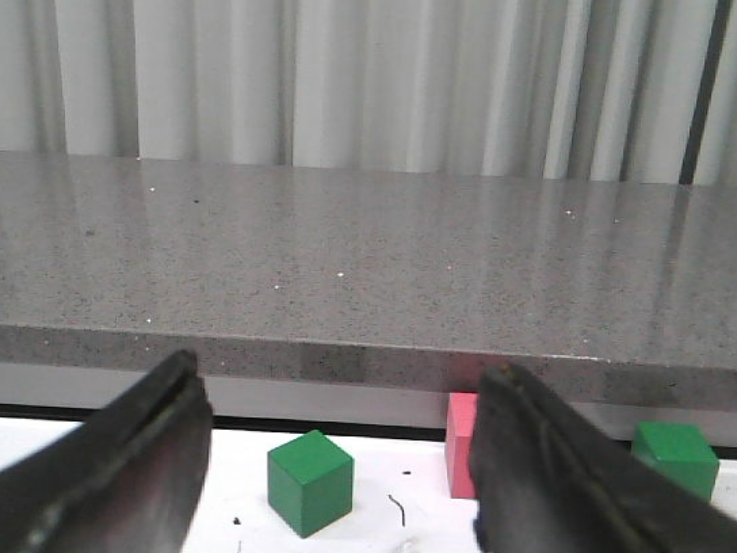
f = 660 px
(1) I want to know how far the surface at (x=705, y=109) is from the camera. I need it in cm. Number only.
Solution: 112.0
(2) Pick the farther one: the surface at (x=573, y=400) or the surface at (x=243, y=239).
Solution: surface at (x=243, y=239)
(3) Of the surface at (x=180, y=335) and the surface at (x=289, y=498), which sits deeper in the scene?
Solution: surface at (x=180, y=335)
